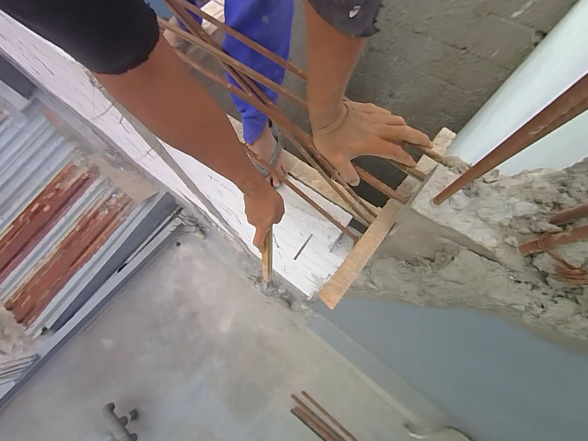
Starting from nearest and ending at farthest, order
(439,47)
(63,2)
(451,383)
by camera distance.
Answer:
(63,2) → (439,47) → (451,383)

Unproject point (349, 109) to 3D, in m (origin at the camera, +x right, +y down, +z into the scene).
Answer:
(0.085, -0.170, 0.386)

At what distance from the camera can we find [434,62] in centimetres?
148.2

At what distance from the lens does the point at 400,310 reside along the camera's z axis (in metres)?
2.158

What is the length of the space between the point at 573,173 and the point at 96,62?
0.544m

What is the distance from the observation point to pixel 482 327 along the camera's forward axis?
161.2 cm

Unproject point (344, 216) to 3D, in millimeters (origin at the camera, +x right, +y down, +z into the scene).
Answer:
(138, -10, 688)

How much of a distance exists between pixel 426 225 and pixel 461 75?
161.8 cm

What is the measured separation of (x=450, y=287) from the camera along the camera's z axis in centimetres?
34.9

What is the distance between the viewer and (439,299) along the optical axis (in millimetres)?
402

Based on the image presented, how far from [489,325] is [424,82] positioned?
62.10 inches

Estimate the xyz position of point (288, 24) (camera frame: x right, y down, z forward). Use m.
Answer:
(-0.011, -0.359, 0.464)

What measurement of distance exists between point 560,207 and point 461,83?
62.27 inches

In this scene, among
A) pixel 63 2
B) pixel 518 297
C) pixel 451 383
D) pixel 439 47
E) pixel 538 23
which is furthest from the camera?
pixel 451 383

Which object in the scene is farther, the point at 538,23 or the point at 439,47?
the point at 439,47

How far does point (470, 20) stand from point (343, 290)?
5.237 ft

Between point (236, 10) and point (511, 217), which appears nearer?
point (511, 217)

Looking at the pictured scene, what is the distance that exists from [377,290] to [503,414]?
1500 millimetres

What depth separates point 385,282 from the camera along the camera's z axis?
0.524 metres

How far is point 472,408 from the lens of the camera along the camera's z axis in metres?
1.512

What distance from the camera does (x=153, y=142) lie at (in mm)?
1089

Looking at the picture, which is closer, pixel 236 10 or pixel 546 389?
pixel 236 10

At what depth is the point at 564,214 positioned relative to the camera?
0.926ft
